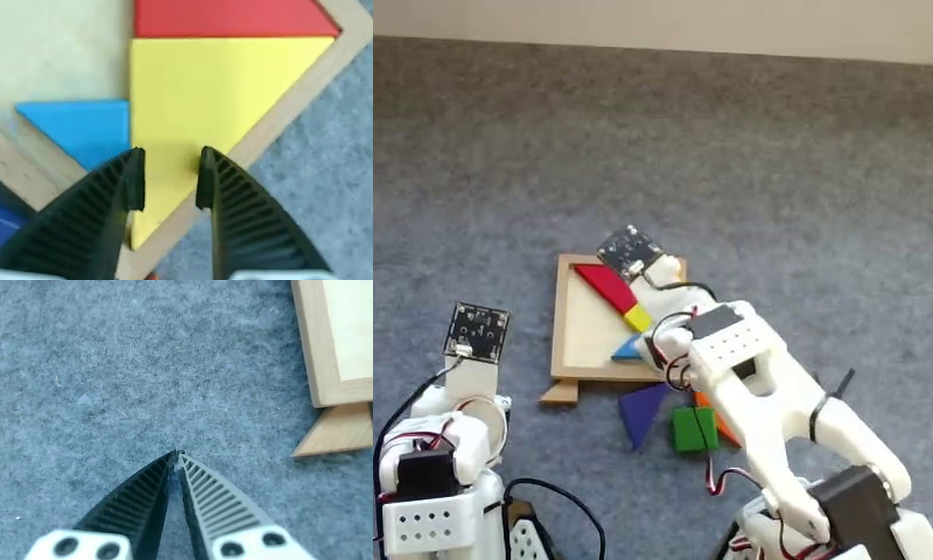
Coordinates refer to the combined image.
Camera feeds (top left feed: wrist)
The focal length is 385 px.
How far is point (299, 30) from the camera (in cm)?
12.9
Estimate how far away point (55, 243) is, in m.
0.084
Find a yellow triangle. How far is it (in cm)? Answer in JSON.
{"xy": [203, 97], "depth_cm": 12.7}
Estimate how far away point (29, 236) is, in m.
0.084
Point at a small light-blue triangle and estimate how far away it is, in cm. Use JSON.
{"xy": [79, 126], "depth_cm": 12.3}
